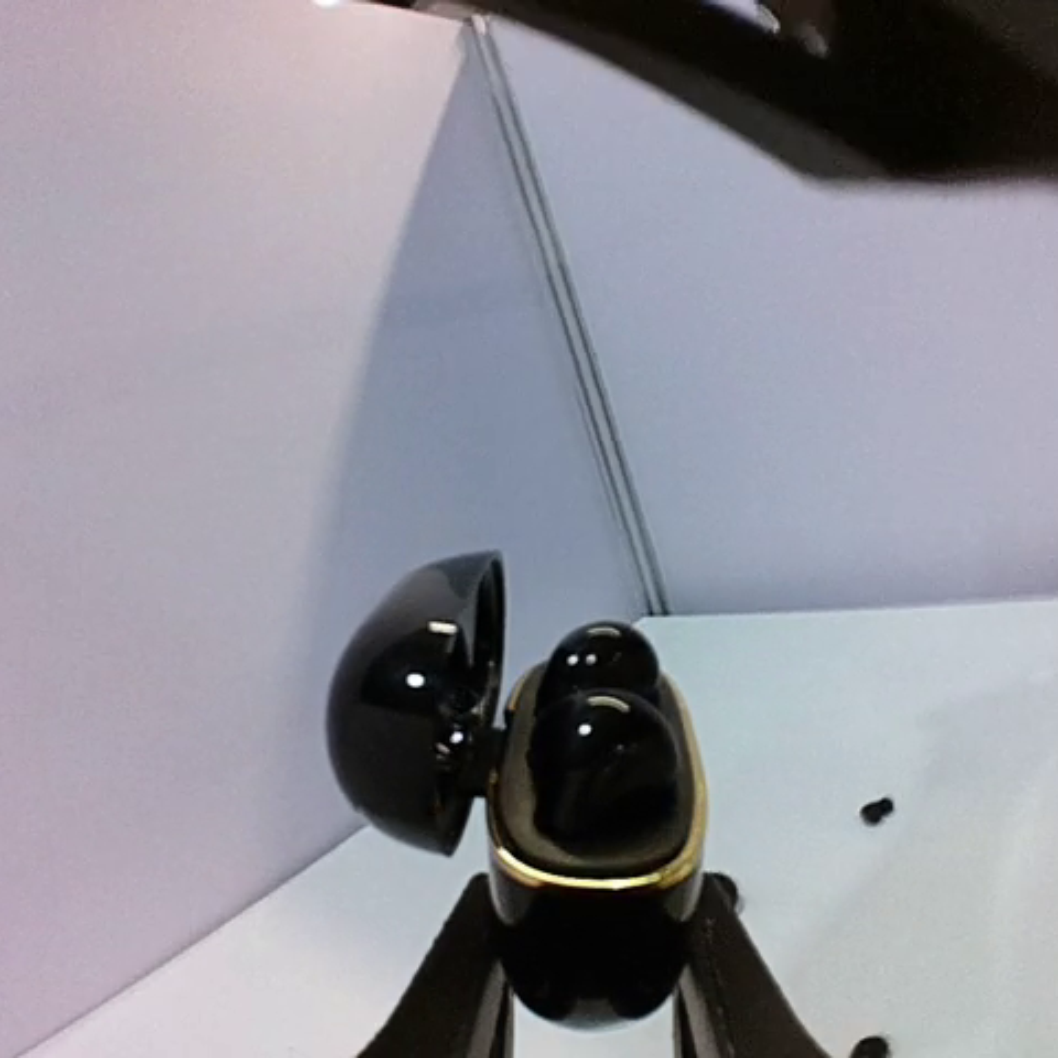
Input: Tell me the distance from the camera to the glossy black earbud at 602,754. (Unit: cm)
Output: about 7.1 centimeters
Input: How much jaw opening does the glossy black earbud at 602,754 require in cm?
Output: about 1.5 centimeters
